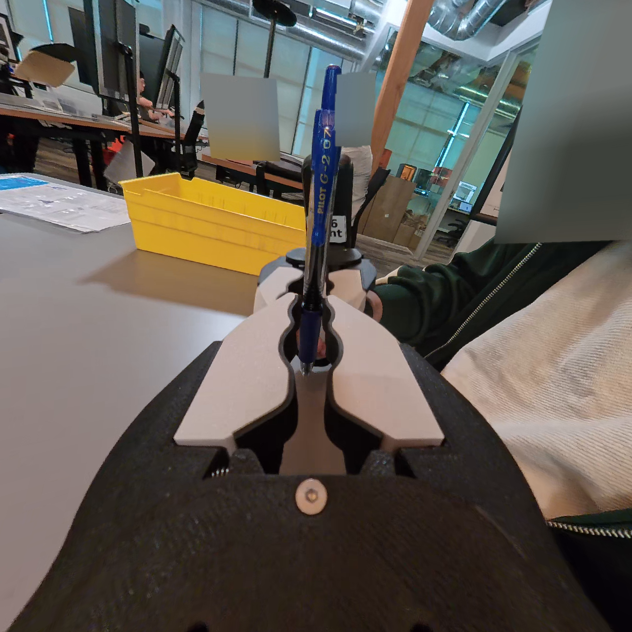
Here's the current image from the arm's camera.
How far does the camera sit from the spot at (500, 0), in feet?
I'd say 8.0 ft.
Estimate the distance between the camera and the spot at (355, 39). I need it in feet.
Maybe 15.5 ft.
How far back from the lens is the spot at (475, 235), in feet?
Around 9.1 ft.
Depth reading at the spot at (512, 52), in feet?
The spot at (512, 52) sits about 9.3 ft away.
